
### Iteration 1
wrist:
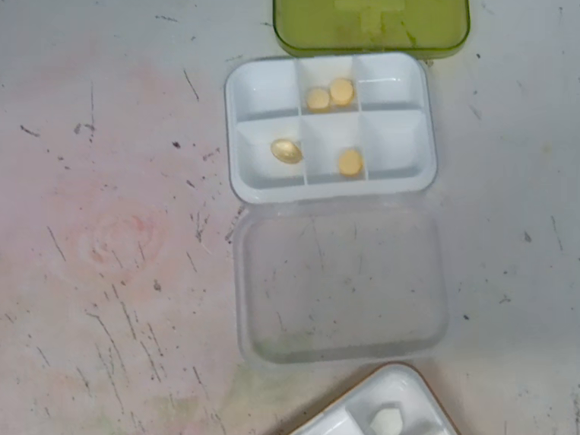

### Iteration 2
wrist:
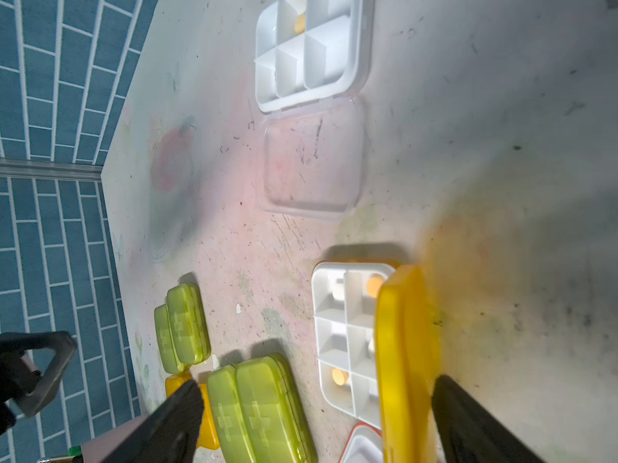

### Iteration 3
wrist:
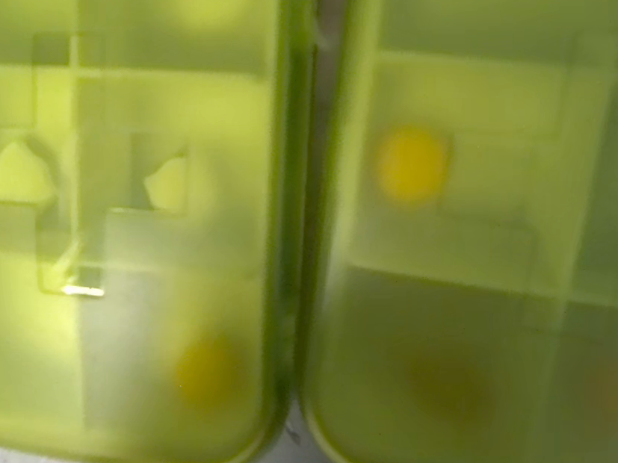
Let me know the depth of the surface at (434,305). I'd estimate 7.4 centimeters.
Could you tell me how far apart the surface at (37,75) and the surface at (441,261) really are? Around 6.6 centimeters.
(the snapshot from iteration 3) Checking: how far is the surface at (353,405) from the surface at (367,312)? About 1.4 centimeters.
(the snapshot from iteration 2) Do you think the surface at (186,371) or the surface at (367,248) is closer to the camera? The surface at (367,248) is closer to the camera.
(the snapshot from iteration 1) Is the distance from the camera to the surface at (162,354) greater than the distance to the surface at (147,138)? nope
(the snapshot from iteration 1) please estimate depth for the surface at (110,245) Close to 25.9 centimeters.
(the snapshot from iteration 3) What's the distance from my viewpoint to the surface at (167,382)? Approximately 7.9 centimeters.
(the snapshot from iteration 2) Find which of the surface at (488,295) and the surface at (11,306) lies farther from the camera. It would be the surface at (11,306).
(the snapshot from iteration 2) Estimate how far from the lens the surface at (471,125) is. Approximately 12.6 centimeters.
